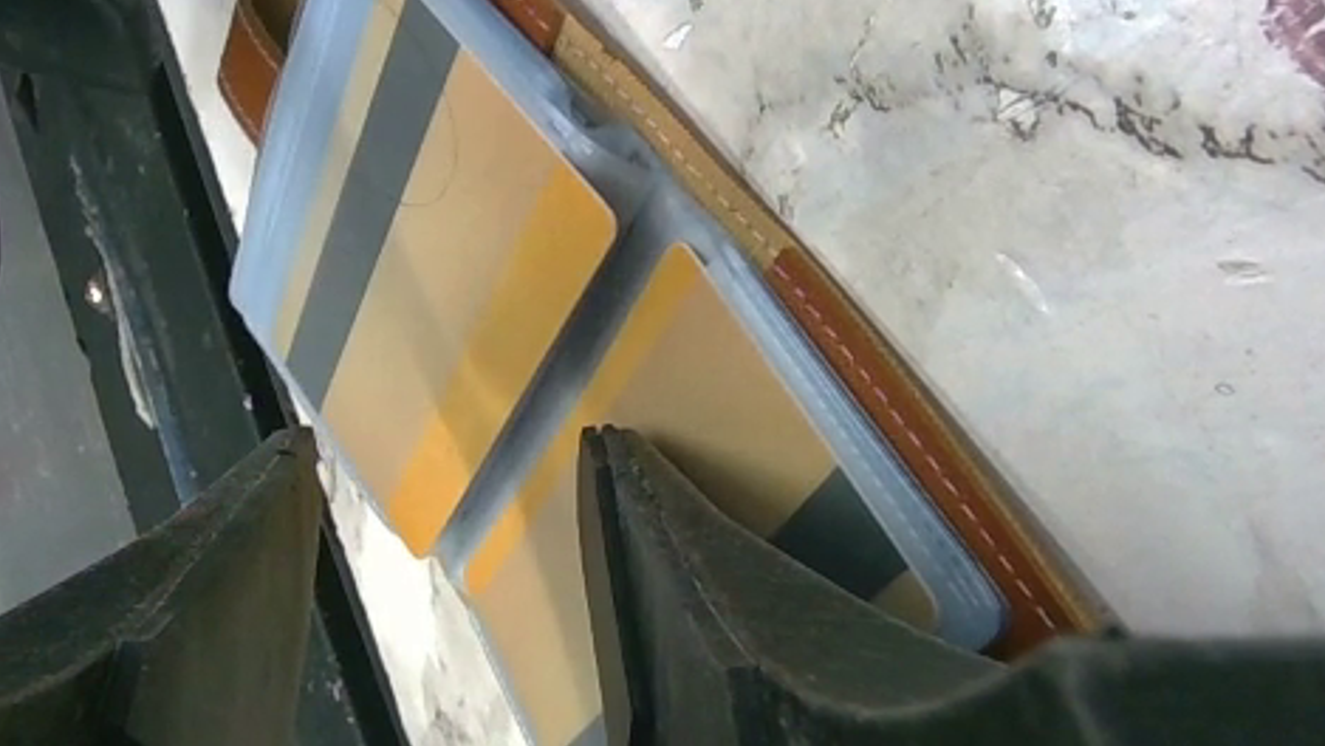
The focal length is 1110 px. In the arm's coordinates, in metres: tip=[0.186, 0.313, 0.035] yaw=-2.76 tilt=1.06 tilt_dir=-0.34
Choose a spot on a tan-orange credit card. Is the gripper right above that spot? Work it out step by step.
Tan-orange credit card: at (450, 286)
Where the gripper would land: (551, 425)
Gap right in the image ≈ -0.018 m
Gap up in the image ≈ 0.018 m
Image right, in the arm's axes = (cos(yaw), sin(yaw)) = (cos(-2.76), sin(-2.76)) = (-0.928, -0.372)
Image up, in the arm's axes = (-sin(yaw), cos(yaw)) = (0.372, -0.928)
Move = gap right × image right + gap up × image up = -0.018 × (-0.928, -0.372) + 0.018 × (0.372, -0.928) = (0.023, -0.010) m
New position = tip + move = (0.186, 0.313) + (0.023, -0.010) = (0.209, 0.303) m
Length of the move = √(0.023² + (-0.010)²) = 0.025 m
Lined up (within 0.02 m)? 0.025 ≥ 0.02, so no
